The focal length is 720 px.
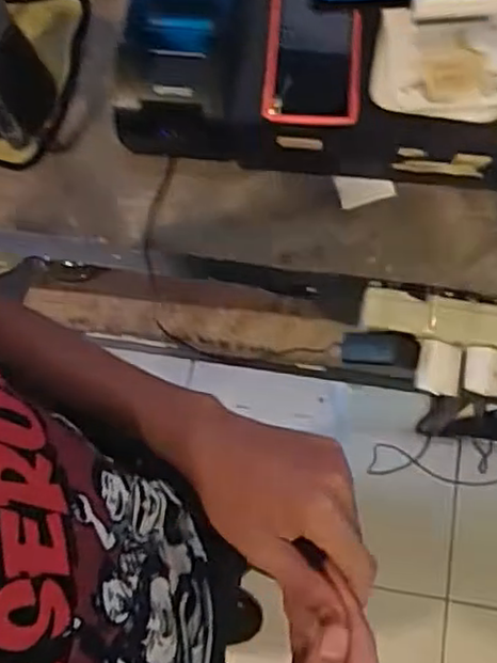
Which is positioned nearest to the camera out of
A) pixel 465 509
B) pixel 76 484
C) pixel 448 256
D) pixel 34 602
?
pixel 34 602

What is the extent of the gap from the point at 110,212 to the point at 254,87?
194mm

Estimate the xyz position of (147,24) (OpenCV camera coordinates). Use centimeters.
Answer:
(-10.0, -30.5, 70.2)

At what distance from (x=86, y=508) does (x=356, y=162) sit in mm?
474

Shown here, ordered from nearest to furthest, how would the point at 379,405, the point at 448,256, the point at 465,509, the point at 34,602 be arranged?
the point at 34,602 < the point at 448,256 < the point at 379,405 < the point at 465,509

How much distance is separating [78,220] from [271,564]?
1.435ft

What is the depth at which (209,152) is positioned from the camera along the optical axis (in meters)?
0.734

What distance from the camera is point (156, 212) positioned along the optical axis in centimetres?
74.7

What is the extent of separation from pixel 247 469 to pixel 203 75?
435 millimetres

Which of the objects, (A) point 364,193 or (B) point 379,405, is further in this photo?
(B) point 379,405

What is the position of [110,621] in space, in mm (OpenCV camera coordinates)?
(-63, 132, 342)

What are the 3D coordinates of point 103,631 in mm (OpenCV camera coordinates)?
(-65, 134, 337)

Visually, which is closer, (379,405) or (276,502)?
(276,502)

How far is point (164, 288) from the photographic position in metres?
1.186

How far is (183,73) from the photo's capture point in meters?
0.701

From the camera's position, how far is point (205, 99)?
70.5 cm

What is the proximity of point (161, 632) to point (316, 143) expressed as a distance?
444 millimetres

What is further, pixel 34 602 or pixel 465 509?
pixel 465 509

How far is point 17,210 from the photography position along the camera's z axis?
0.748 metres

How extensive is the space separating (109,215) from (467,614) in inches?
47.94

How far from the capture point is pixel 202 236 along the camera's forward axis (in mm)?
735

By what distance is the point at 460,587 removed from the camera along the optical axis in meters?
1.592

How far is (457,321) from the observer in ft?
2.339
